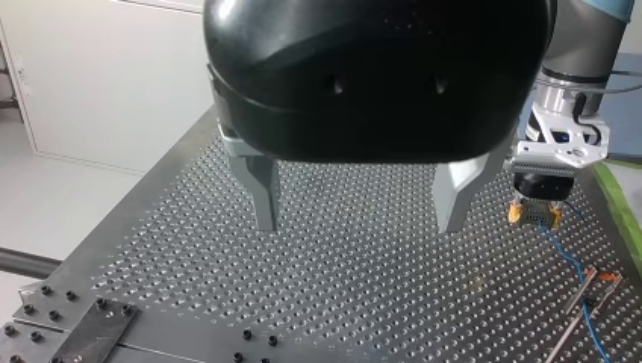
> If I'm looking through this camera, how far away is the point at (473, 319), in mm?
approx. 586 mm
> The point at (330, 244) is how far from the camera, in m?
approx. 0.671 m
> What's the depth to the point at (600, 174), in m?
approx. 0.957 m
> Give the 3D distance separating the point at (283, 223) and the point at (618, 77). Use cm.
approx. 112.9 cm
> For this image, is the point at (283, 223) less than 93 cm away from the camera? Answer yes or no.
yes
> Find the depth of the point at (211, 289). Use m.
approx. 0.573 m
